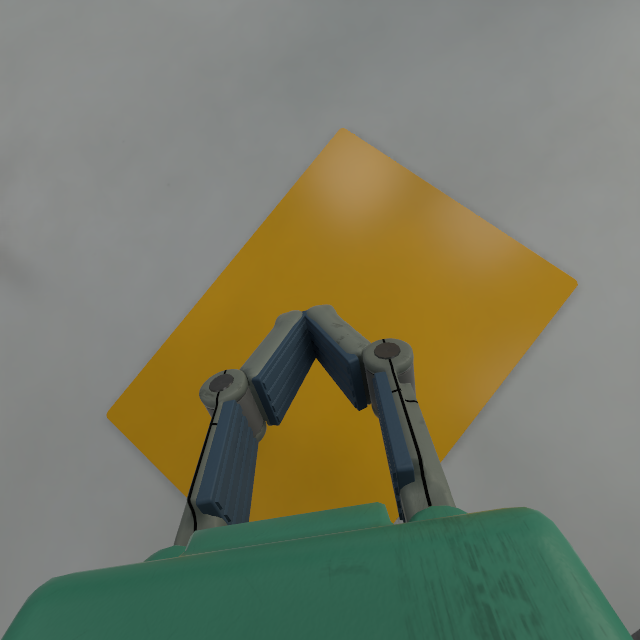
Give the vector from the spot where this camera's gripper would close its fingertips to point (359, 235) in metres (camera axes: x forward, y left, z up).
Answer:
(0.118, -0.036, 0.077)

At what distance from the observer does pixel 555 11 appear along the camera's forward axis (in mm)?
254

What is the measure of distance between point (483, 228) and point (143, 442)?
31.5 cm

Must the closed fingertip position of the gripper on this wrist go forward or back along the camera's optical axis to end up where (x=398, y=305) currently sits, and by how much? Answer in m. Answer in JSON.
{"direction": "forward", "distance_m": 0.108}

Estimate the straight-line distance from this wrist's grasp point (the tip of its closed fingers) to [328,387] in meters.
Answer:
0.115

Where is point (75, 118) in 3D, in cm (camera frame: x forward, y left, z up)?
(29.1, 23.3, 19.2)

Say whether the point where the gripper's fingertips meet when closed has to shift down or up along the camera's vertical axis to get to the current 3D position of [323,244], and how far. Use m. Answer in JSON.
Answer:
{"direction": "up", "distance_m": 0.070}

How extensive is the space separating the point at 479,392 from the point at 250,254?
0.675 ft

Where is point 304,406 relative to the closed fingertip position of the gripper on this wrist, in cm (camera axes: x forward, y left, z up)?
(10.6, 0.8, -5.7)

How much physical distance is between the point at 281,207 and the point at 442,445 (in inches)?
8.76

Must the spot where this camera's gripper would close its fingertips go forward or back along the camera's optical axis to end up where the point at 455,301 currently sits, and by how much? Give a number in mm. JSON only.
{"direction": "forward", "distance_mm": 104}

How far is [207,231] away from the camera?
10.33 inches

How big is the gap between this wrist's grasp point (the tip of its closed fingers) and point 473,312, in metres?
0.157

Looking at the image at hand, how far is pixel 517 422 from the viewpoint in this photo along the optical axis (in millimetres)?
219

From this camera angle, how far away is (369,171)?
0.251 metres

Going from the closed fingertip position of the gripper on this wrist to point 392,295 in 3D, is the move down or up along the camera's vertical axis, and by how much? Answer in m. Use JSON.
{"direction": "up", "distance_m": 0.028}

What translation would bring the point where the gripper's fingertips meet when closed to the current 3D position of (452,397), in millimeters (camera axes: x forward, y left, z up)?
(96, -100, -48)

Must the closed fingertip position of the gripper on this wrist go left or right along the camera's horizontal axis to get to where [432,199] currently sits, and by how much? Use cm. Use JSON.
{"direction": "right", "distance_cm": 9.3}

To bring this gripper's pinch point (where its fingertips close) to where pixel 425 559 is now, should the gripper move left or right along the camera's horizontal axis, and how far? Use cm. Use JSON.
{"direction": "right", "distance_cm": 1.6}

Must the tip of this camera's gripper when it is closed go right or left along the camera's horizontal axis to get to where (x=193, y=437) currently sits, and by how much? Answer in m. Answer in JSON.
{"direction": "left", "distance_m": 0.095}
